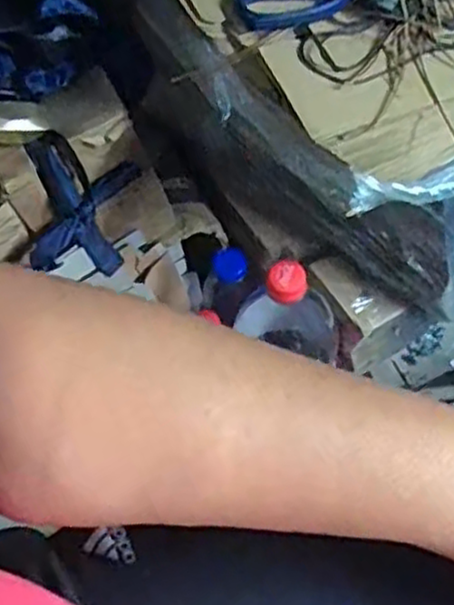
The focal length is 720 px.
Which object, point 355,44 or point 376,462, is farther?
point 355,44

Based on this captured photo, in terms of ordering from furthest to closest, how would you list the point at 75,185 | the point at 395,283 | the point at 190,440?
the point at 395,283, the point at 75,185, the point at 190,440

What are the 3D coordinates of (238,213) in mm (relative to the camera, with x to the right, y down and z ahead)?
(11, -82, 659)

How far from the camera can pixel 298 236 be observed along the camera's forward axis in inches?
25.51

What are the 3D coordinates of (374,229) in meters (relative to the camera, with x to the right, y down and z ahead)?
(0.129, -0.064, 0.621)

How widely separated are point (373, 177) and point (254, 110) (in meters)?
0.09

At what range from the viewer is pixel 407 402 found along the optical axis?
0.26m

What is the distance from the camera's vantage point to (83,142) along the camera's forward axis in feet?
1.75

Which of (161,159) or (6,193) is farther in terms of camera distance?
(161,159)

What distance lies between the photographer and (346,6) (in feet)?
1.47

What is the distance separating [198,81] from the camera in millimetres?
460

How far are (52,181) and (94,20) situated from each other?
123 millimetres

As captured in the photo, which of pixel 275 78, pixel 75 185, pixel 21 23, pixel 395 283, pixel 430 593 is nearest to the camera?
pixel 430 593

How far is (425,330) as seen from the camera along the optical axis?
0.65 m

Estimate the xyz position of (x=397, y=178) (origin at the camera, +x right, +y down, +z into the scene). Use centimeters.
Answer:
(10.5, -7.7, 43.7)

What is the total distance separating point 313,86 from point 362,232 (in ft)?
0.73

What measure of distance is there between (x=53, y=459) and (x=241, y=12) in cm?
32.1

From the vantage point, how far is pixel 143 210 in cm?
63.6

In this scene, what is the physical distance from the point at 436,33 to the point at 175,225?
12.02 inches

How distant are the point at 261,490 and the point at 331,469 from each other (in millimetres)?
26

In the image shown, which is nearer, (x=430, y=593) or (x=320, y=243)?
(x=430, y=593)

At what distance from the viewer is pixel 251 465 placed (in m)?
0.25

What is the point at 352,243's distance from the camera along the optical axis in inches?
24.86
